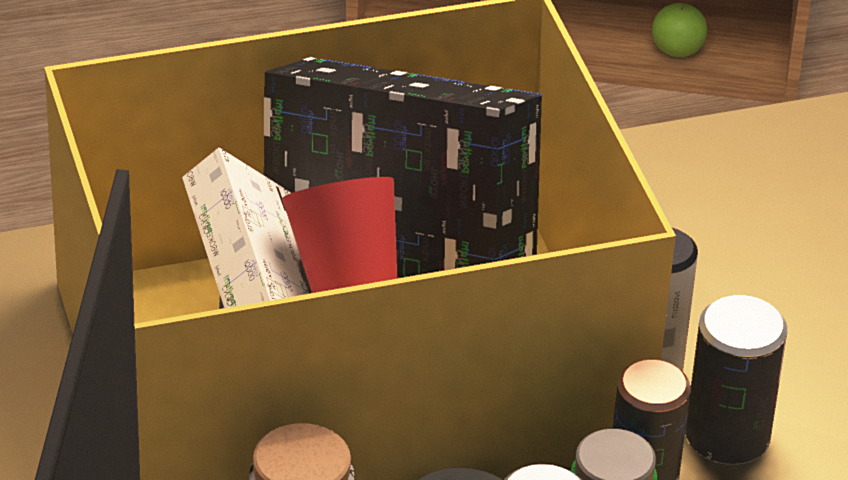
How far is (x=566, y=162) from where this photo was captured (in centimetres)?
243.5

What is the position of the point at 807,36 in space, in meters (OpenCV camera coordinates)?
(0.517, -0.274, 4.159)

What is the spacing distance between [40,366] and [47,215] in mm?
1437

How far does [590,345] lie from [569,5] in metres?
1.943

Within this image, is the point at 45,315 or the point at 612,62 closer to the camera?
the point at 45,315

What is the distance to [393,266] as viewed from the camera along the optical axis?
2225mm

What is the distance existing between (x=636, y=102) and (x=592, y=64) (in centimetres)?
8.3

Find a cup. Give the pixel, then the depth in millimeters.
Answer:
(345, 232), 2203 millimeters

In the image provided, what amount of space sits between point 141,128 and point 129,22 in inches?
69.03

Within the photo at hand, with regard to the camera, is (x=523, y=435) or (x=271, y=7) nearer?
(x=523, y=435)

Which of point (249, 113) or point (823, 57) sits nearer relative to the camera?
point (249, 113)

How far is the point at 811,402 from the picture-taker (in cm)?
240.8

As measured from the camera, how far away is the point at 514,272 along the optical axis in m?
2.193

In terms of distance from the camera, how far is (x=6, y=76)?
13.231 ft

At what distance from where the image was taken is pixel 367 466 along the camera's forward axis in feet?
7.483

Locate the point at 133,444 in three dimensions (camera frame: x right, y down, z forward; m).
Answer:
(-0.193, 0.136, 2.053)

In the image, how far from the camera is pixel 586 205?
240.2 centimetres

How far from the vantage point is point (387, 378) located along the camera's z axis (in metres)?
2.226
